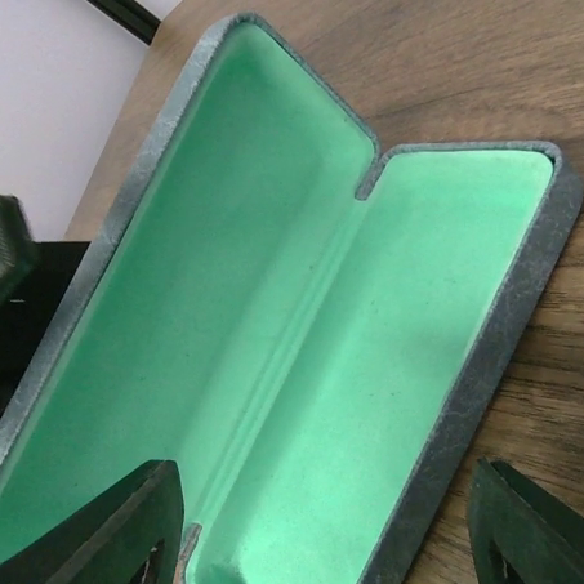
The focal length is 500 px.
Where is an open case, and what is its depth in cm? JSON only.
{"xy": [294, 297], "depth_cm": 17.0}
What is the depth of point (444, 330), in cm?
14.3
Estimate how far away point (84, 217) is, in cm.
57.3
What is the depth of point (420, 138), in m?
0.183
